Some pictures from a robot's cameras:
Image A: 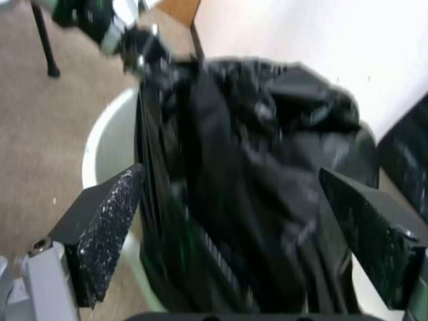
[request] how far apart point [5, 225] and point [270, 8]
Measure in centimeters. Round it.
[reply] Roughly 86 cm.
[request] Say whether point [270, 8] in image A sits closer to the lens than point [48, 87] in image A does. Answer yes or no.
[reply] No.
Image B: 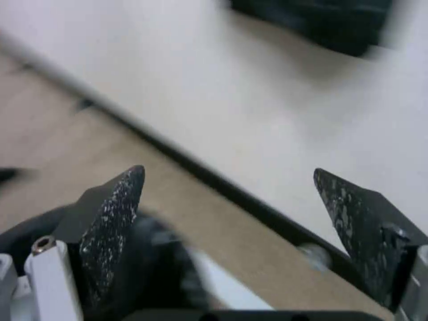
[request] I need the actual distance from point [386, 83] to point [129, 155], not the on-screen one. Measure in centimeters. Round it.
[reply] Roughly 68 cm.
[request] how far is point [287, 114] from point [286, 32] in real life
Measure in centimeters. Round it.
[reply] Roughly 12 cm.
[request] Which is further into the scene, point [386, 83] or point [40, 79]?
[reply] Point [40, 79].
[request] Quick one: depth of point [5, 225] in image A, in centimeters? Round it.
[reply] Roughly 43 cm.
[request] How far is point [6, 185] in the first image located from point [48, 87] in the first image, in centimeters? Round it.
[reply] Roughly 29 cm.
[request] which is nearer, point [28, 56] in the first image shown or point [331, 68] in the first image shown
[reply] Point [331, 68] in the first image shown.
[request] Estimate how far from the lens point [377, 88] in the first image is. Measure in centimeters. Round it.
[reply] Roughly 42 cm.
